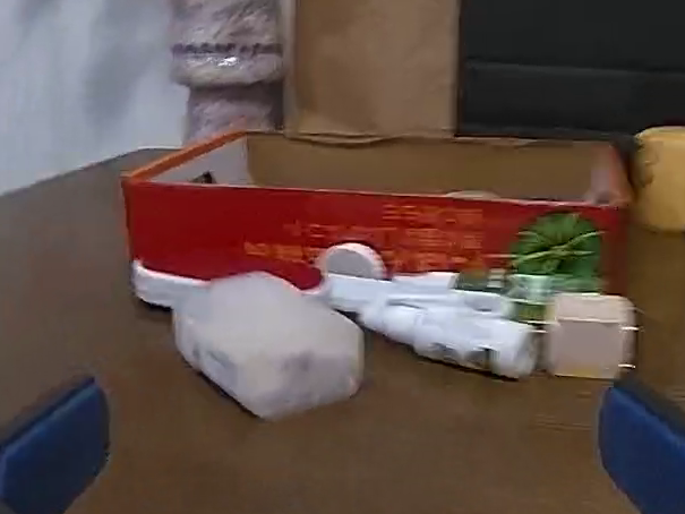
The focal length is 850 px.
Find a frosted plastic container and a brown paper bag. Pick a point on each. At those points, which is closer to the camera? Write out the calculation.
Frosted plastic container: at (266, 345), depth ≈ 38.6 cm
Brown paper bag: at (373, 35), depth ≈ 93.1 cm
Compare the depths: 38.6 < 93.1
Closer to the camera: frosted plastic container
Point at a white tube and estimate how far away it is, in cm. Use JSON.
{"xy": [444, 330], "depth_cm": 43.6}
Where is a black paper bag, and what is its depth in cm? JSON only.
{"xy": [583, 8], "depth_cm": 80.7}
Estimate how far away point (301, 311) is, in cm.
40.9
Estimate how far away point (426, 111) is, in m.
0.908
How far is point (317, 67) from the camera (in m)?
0.971
